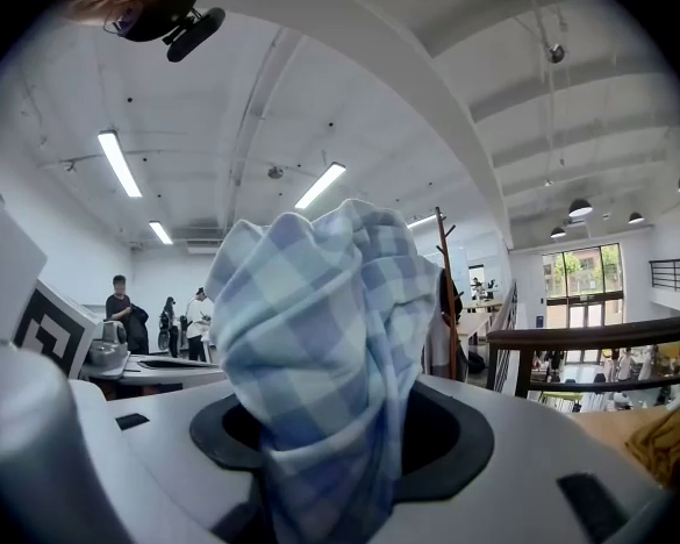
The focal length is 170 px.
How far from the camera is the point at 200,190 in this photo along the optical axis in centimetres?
261.7

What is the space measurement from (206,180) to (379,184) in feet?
11.768

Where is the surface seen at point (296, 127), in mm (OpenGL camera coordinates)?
(-601, 2070, -2093)

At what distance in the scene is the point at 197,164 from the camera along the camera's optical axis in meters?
2.043

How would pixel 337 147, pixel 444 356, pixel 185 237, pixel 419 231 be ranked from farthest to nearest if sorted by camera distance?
pixel 419 231 → pixel 185 237 → pixel 337 147 → pixel 444 356

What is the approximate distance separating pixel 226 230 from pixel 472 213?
6.960 m

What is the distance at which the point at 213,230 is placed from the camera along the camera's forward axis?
4.194 meters

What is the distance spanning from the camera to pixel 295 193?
3.789m

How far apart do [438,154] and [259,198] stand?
12.684 feet

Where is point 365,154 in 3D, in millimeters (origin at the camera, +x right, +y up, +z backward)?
(464, 2160, -2890)

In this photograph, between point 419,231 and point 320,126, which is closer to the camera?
point 320,126

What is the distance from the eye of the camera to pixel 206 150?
6.037ft

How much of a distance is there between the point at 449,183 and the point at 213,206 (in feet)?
18.340

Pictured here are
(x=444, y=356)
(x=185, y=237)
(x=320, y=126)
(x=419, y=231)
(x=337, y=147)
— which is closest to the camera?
(x=444, y=356)

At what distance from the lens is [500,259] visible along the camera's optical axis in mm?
3968

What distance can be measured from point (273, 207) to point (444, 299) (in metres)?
4.386

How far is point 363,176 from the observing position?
11.696 ft

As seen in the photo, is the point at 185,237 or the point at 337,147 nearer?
the point at 337,147

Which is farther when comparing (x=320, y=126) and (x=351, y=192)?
(x=351, y=192)

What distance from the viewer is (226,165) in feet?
7.466

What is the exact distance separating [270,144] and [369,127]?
151.9 centimetres

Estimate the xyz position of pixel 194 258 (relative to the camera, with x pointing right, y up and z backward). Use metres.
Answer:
(-4.258, 0.457, -4.289)

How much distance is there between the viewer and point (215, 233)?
421.6 cm
